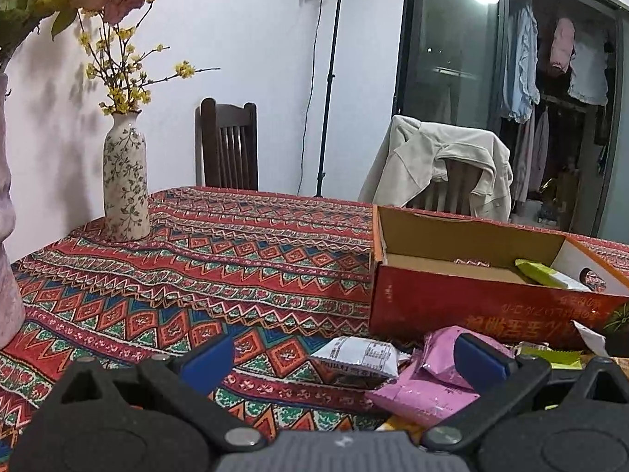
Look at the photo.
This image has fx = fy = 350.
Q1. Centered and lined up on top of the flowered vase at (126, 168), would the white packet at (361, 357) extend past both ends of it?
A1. no

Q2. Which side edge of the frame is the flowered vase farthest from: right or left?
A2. right

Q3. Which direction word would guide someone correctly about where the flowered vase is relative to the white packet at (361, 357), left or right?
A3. left

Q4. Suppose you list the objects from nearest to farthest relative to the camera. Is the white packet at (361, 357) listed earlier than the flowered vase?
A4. yes

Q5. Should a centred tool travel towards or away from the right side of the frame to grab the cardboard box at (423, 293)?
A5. towards

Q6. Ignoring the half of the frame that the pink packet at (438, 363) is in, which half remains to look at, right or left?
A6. left

